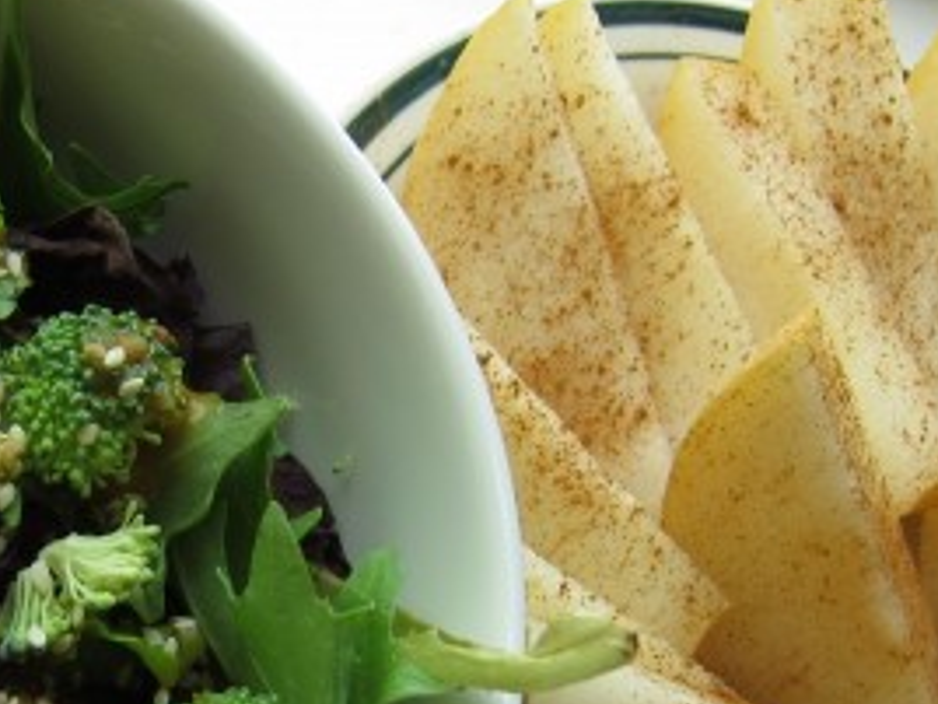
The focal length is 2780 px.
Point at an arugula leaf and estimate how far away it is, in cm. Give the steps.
Location: (327, 625)
Edge pixels: (166, 464), (414, 698)
Size in pixels = √((414 - 166)² + (698 - 464)²) = 341 px
Physical size ≈ 3.8 cm
Distance from the camera = focal length × physical size / size in pixels = 2780 × 3.8 / 341 = 31.0 cm
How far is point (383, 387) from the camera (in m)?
0.323
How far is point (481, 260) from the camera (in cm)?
37.4
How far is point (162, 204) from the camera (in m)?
0.336
